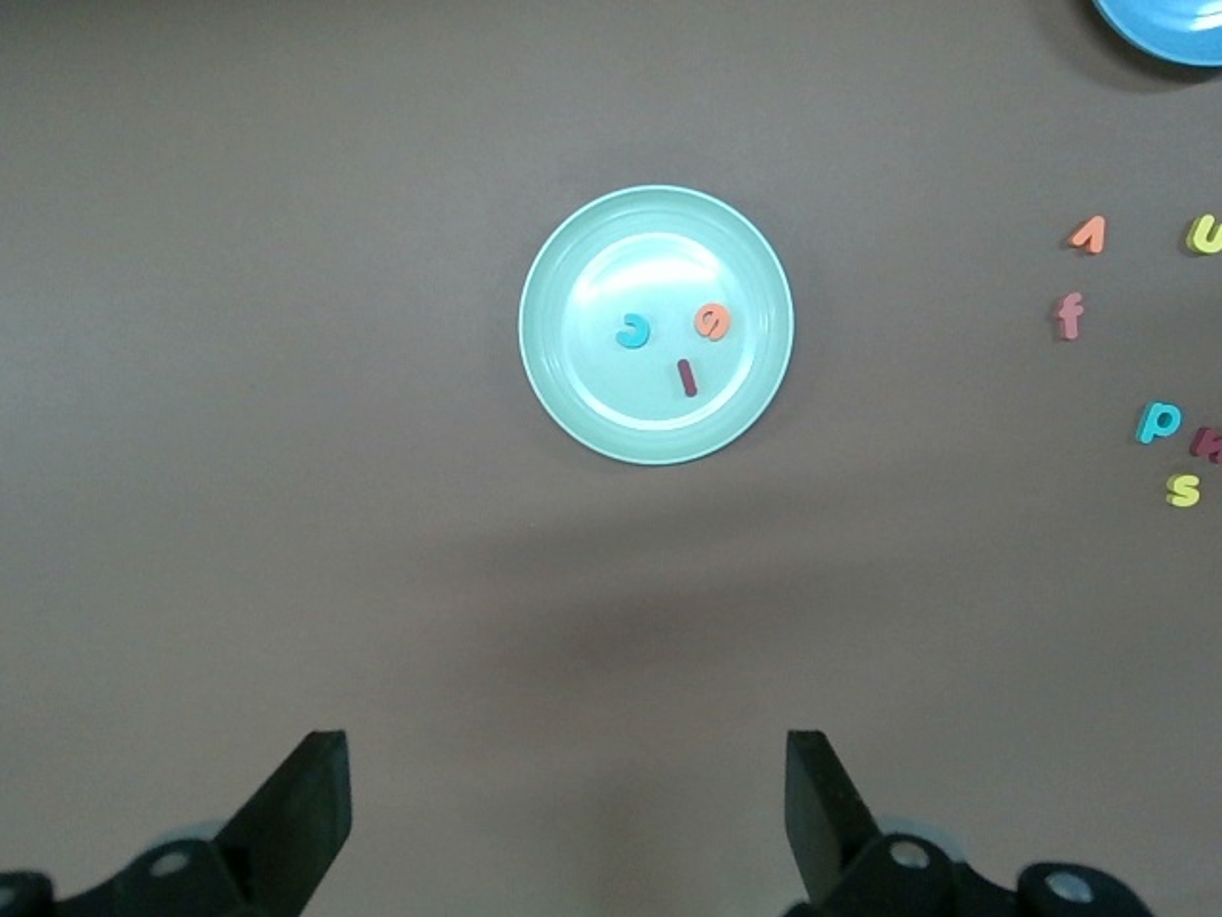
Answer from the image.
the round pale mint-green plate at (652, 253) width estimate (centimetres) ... 19.6
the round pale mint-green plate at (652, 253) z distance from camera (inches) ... 21.3
